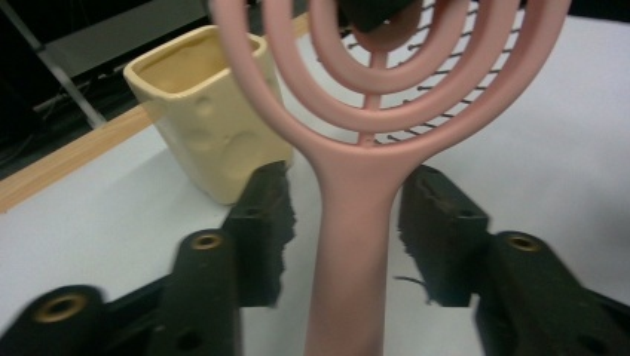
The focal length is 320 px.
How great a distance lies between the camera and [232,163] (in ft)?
0.770

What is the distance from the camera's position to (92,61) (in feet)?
4.660

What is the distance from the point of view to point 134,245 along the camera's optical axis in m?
0.259

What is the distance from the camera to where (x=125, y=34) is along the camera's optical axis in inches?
57.16

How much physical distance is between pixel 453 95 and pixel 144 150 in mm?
339

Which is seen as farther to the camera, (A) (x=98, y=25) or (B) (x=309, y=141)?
(A) (x=98, y=25)

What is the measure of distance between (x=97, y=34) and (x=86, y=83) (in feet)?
0.741

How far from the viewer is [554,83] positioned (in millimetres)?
320

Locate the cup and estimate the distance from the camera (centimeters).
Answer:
[201,119], 20.1 centimeters

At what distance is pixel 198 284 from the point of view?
0.061 meters

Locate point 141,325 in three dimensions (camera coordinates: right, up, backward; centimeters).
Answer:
(-3.5, -3.0, -6.4)

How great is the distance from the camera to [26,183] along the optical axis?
36.1cm

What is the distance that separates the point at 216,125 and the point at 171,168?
13.4 cm

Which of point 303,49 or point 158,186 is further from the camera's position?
point 303,49

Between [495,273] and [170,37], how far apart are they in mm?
1843

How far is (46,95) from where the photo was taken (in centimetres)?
137.1

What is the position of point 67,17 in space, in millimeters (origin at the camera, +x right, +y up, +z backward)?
(-1002, 654, -1295)

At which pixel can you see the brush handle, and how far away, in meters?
(349,223), 0.091 meters

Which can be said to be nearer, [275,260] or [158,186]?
[275,260]
